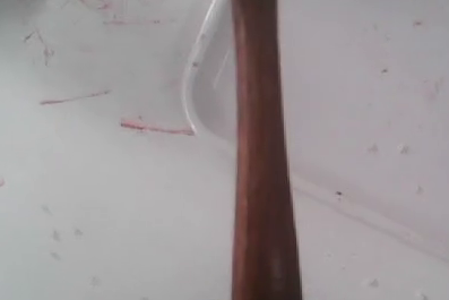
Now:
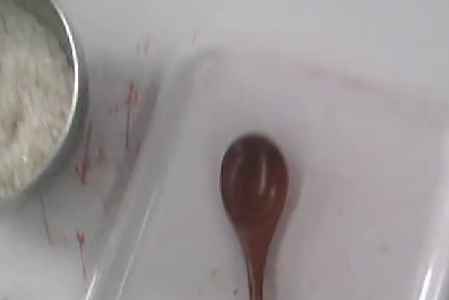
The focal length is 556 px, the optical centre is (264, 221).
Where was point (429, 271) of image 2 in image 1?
out of view
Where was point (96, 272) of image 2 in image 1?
out of view
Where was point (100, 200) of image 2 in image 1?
out of view
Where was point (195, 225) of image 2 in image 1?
out of view
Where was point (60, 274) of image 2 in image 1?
out of view
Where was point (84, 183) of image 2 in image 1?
out of view
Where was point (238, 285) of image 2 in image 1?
out of view
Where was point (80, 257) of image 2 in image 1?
out of view
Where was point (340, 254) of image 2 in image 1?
out of view
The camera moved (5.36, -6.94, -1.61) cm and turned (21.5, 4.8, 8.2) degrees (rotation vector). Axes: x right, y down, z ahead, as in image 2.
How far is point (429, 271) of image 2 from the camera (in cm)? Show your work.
Same point in image 1: out of view, so can't triangulate
Estimated depth ≈ 34.5 cm
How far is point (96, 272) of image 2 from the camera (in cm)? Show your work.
Same point in image 1: out of view, so can't triangulate
Estimated depth ≈ 34.5 cm
